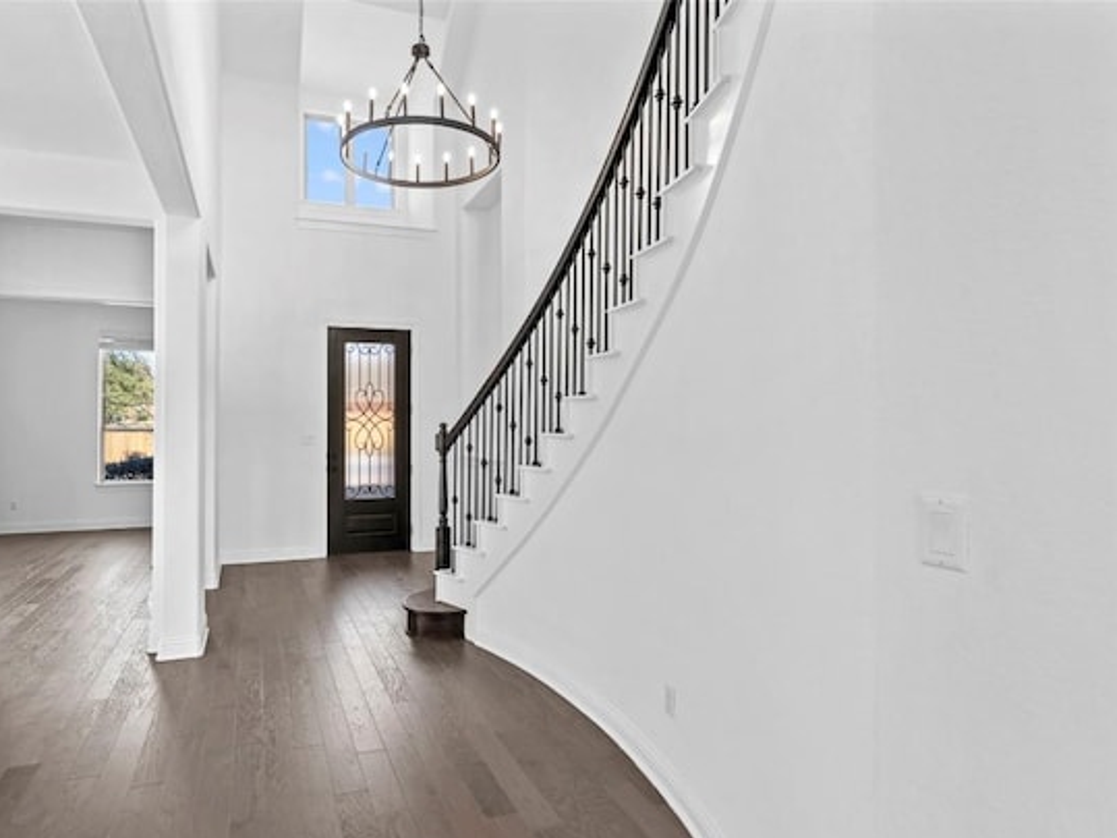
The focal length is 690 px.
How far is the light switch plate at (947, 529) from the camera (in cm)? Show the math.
Opposite edges: (944, 495), (944, 569)
Actual span ≈ 13.4 cm
Span in the image = 569 − 495 = 74 px
Distance from the camera = focal length × actual span / span in the image = 690 × 13.4 / 74 = 124.9 cm
